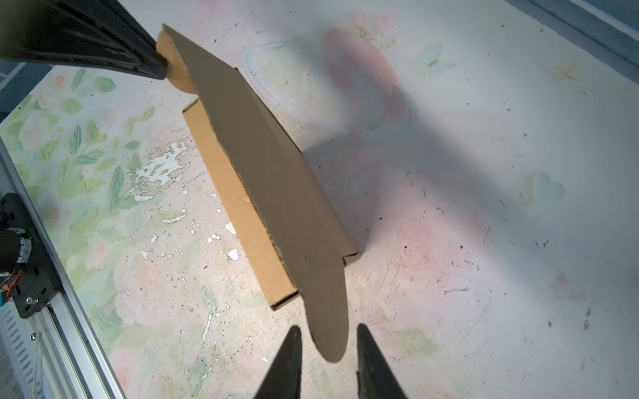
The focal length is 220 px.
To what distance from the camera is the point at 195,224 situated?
1.060 ft

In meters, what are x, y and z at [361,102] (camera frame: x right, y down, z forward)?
(0.050, -0.136, 0.309)

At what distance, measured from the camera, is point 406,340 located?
256mm

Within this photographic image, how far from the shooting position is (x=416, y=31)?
1.021 feet

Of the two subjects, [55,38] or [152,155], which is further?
[152,155]

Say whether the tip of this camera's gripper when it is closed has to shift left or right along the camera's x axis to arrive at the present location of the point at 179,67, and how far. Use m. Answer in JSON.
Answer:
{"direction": "left", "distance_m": 0.088}

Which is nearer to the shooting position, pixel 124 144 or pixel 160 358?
pixel 160 358

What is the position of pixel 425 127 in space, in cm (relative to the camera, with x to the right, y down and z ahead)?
(12.9, -9.7, 28.9)

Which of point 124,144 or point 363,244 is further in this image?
point 124,144

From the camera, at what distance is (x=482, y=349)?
243mm

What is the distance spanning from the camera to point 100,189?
36.3cm

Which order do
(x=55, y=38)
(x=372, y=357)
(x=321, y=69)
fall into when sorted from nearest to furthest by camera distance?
(x=372, y=357) → (x=55, y=38) → (x=321, y=69)

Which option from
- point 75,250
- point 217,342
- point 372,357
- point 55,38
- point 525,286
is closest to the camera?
point 372,357

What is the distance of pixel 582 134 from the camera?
25.8cm

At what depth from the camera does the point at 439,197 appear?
0.897 ft

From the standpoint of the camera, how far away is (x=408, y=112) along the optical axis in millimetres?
296

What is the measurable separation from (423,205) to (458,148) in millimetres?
80

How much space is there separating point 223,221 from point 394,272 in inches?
9.30

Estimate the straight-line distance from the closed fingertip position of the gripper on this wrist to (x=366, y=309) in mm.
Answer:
191

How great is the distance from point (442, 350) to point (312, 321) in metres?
0.226

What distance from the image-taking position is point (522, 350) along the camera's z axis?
0.237 meters

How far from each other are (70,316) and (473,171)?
598 mm

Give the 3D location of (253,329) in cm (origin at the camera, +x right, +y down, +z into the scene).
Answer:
(-9.1, 14.4, 28.7)

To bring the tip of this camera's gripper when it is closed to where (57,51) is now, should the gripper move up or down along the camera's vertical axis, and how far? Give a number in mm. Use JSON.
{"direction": "up", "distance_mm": 133}

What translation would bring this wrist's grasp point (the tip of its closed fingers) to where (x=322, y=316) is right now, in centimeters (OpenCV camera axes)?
(0.0, -0.3, 1.3)

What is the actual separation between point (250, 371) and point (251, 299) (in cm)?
8.0

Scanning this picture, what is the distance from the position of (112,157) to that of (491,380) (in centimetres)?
59.4
